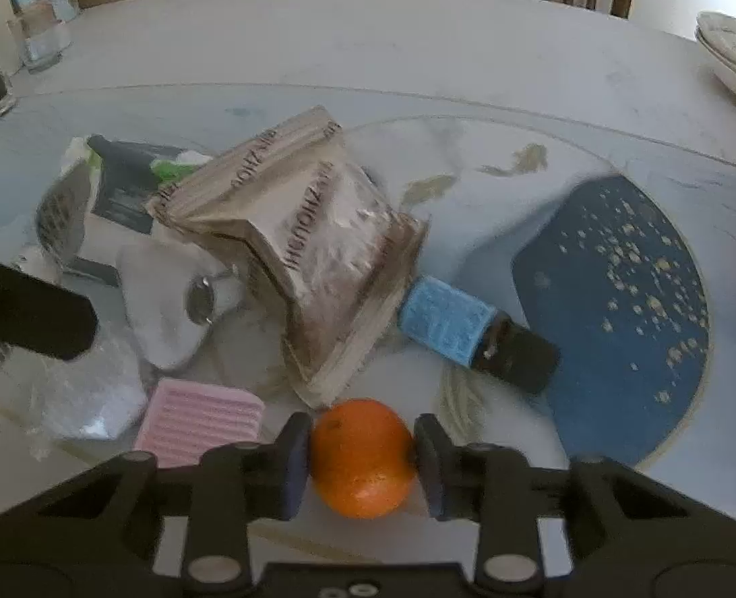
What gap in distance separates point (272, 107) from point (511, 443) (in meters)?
0.277

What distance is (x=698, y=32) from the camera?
1.158ft

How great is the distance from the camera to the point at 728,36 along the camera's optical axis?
1.166 ft

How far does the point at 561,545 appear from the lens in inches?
5.39

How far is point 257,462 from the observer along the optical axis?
0.330 feet

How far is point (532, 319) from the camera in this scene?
208 millimetres

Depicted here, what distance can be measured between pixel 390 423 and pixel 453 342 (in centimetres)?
5.5

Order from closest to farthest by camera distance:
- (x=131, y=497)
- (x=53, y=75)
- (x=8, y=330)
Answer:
1. (x=131, y=497)
2. (x=8, y=330)
3. (x=53, y=75)

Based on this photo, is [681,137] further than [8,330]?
Yes

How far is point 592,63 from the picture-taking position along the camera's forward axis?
0.377 m

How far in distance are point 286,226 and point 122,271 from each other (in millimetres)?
66

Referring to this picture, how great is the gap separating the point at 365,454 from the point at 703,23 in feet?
1.673

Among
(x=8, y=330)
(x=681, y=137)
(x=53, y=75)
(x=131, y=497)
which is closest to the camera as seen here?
(x=131, y=497)

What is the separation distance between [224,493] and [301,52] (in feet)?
1.329

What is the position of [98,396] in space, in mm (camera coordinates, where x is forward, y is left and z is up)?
(166, 101, -36)

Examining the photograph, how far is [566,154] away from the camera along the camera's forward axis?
0.285 meters

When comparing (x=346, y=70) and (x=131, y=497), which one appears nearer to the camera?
(x=131, y=497)

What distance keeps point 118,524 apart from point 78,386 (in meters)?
0.121

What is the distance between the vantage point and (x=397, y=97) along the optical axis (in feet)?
1.096

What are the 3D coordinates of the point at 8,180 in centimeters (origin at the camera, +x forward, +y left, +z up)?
(31.5, 28.4, 9.5)

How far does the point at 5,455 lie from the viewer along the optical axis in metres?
0.172

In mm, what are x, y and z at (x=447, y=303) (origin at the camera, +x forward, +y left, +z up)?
(183, -29, -2)
